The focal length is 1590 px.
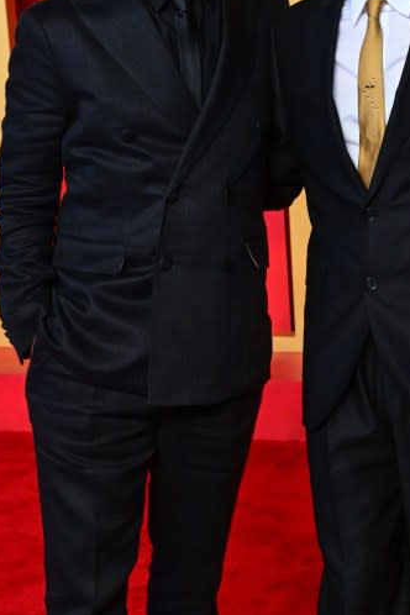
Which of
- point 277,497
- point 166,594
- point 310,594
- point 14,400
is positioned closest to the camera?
point 166,594

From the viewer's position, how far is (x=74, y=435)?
2.66 m

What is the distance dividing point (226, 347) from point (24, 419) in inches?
125

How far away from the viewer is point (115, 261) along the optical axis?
262cm

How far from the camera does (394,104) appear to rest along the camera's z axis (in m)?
2.37

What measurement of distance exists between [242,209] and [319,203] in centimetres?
18

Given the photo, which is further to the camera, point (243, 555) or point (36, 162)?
point (243, 555)

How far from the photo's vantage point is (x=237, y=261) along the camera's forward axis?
8.76 feet

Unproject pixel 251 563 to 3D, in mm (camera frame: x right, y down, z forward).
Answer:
(123, 685, 4227)

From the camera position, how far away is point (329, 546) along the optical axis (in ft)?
8.21

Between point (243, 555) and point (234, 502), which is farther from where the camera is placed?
point (243, 555)

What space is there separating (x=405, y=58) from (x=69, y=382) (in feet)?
2.54

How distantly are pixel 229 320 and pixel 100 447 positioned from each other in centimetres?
30

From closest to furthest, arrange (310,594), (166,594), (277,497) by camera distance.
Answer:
(166,594) → (310,594) → (277,497)

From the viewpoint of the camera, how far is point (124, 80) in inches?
102

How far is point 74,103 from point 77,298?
1.06ft

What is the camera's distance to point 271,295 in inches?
241

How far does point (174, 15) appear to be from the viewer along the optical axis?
104 inches

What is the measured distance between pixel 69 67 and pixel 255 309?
509 millimetres

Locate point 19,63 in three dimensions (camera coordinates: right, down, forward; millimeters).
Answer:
(-308, -405, 2676)

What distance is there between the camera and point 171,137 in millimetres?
2599

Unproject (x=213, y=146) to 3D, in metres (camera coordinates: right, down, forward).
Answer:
(0.01, -0.26, 2.63)

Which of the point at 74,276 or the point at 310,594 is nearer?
the point at 74,276
